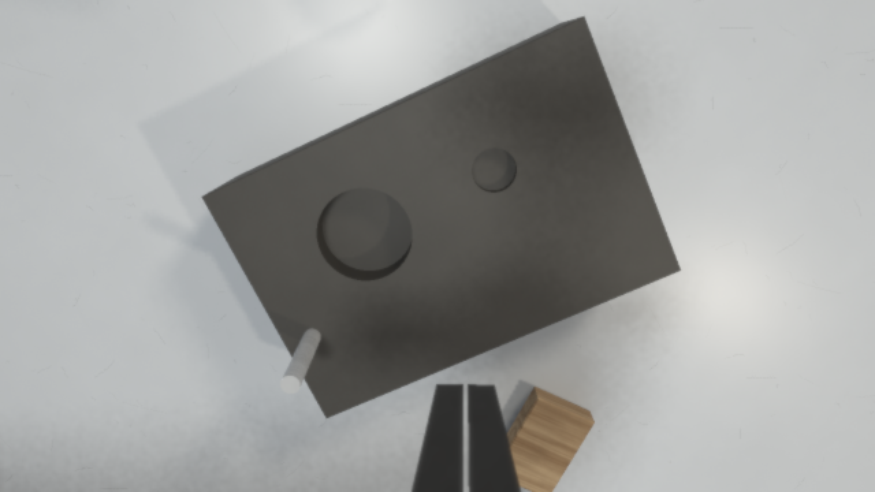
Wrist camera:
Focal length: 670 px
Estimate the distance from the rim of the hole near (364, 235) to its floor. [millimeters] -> 14mm
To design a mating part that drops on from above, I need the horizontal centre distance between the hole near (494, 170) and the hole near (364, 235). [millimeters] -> 61mm
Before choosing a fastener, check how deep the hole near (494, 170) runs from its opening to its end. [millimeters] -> 5mm
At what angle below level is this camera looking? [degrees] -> 74°
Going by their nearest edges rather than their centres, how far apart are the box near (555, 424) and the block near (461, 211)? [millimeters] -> 52mm
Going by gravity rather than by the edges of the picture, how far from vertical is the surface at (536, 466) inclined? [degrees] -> 90°
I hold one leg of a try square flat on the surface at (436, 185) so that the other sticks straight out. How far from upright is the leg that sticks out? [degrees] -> 0°
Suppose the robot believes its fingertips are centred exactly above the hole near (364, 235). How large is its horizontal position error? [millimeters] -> 39mm
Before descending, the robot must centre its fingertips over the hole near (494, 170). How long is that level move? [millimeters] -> 37mm
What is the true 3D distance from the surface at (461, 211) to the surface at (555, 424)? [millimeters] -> 139mm
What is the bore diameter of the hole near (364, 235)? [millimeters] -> 41mm
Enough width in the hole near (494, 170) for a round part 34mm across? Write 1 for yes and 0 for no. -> 0
